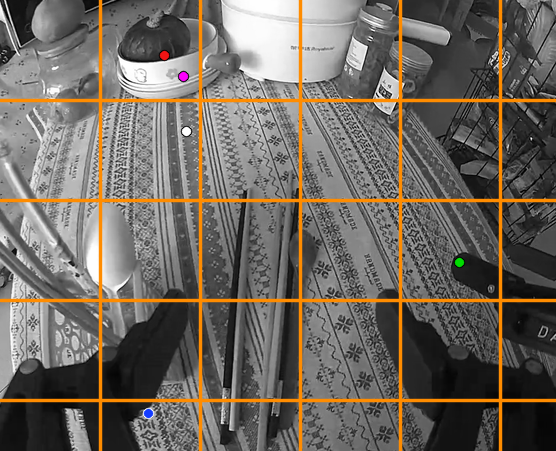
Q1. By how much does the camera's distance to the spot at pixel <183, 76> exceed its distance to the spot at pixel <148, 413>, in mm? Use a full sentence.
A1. The camera's distance to the spot at pixel <183, 76> is greater than its distance to the spot at pixel <148, 413> by 145 mm.

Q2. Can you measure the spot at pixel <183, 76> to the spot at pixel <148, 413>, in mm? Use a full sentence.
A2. Taking depth into account, the spot at pixel <183, 76> and the spot at pixel <148, 413> are 383 mm apart.

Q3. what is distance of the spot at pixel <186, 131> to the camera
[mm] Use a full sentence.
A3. The spot at pixel <186, 131> appears at a camera distance of 349 mm.

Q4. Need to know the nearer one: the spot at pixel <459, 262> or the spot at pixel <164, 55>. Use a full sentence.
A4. Between the spot at pixel <459, 262> and the spot at pixel <164, 55>, the one that comes first in depth is the spot at pixel <459, 262>.

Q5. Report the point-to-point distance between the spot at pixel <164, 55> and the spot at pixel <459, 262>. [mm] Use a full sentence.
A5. The real-world distance between the spot at pixel <164, 55> and the spot at pixel <459, 262> is approximately 393 mm.

